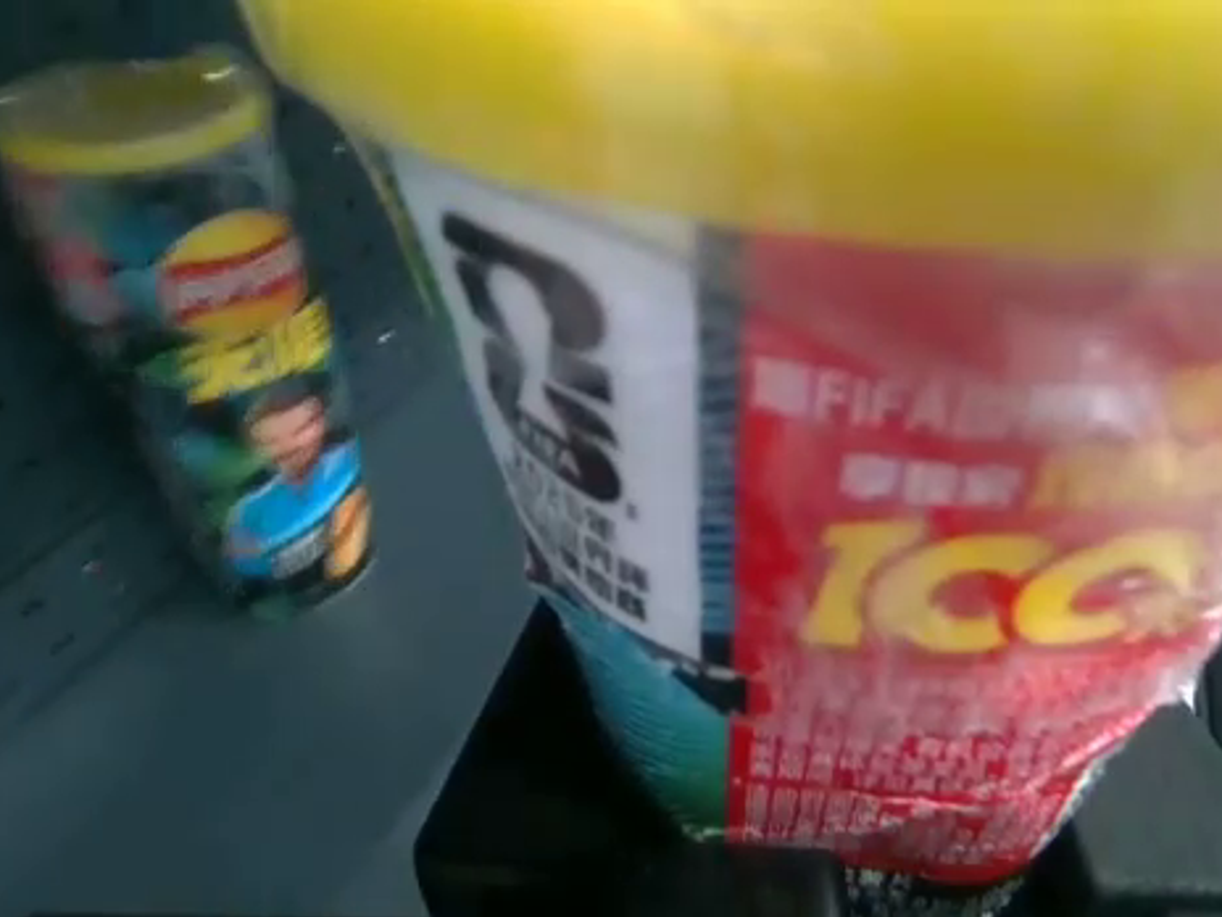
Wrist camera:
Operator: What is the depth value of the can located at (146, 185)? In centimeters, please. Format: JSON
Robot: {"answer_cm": 23.7}
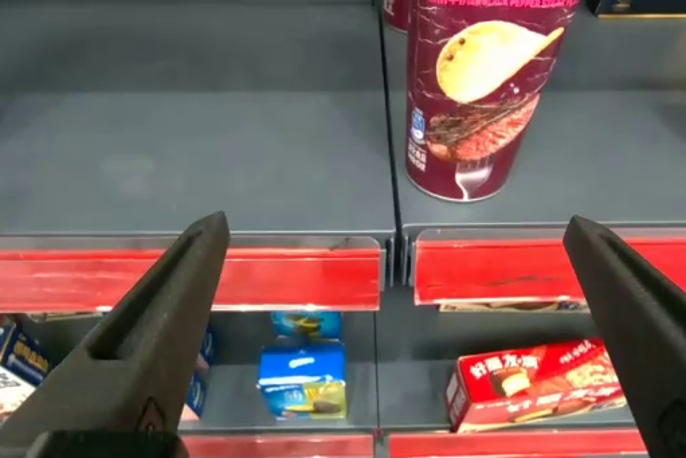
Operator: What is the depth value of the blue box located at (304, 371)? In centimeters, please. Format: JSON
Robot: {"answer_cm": 45.6}
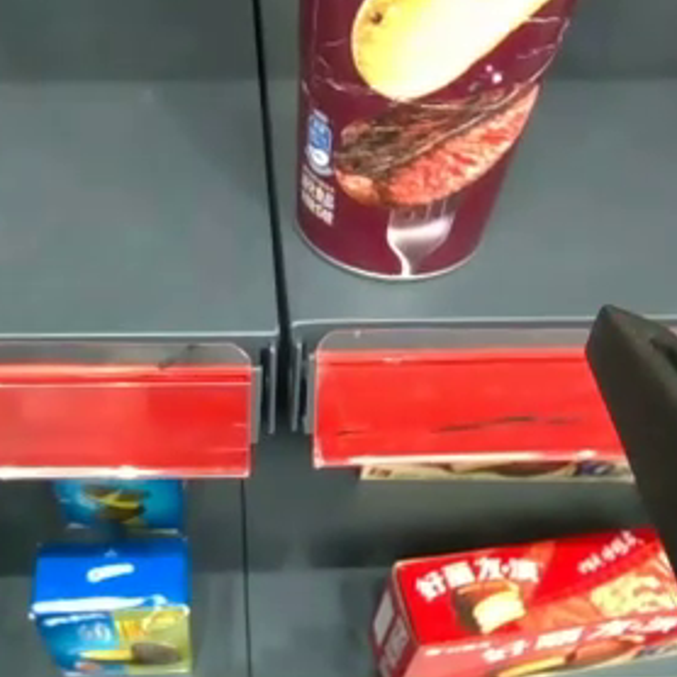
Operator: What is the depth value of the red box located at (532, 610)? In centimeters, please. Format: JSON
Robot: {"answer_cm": 47.2}
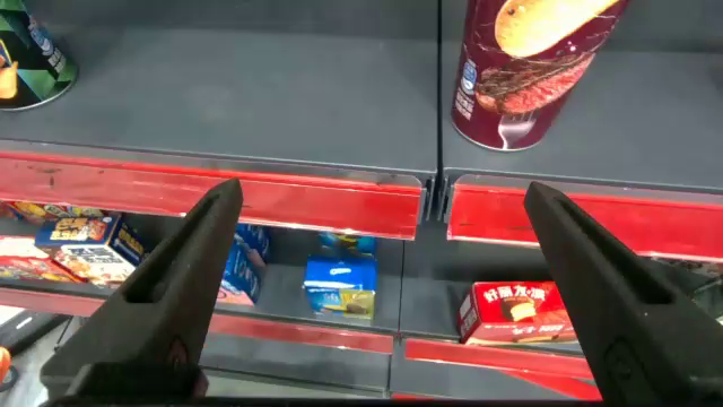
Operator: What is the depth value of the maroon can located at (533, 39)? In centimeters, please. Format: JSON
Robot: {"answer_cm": 17.1}
